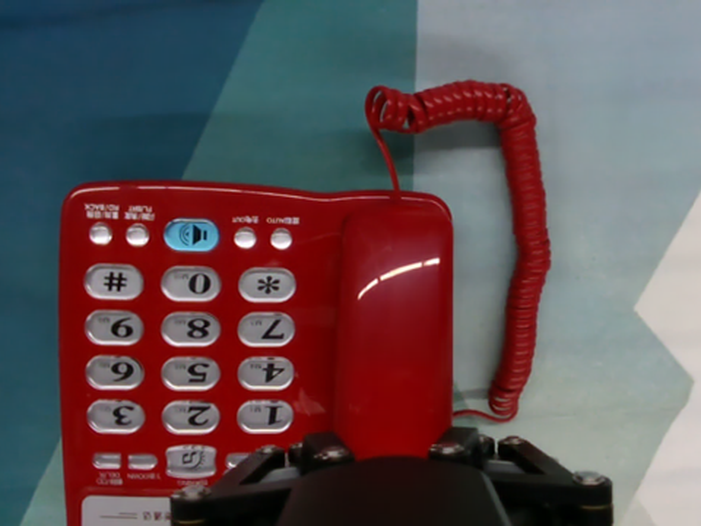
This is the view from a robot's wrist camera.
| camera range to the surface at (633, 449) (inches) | 13.1 |
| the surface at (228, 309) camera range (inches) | 10.7 |
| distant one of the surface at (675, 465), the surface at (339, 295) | surface at (675, 465) |
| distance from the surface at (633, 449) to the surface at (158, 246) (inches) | 10.0 |
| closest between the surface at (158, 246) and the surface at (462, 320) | surface at (158, 246) |
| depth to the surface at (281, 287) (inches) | 10.7 |
